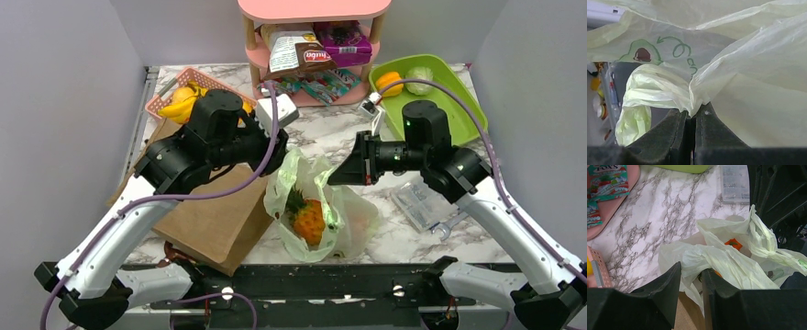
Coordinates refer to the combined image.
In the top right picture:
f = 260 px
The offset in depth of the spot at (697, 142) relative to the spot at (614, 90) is -85.7cm.
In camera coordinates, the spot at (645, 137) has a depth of 8.6cm.
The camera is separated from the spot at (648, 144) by 7.9cm.
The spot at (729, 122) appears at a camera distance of 16.1cm.
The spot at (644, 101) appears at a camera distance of 13.8cm.
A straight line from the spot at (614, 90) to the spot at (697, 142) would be 90.6cm long.
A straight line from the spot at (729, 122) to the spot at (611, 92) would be 87.1cm long.
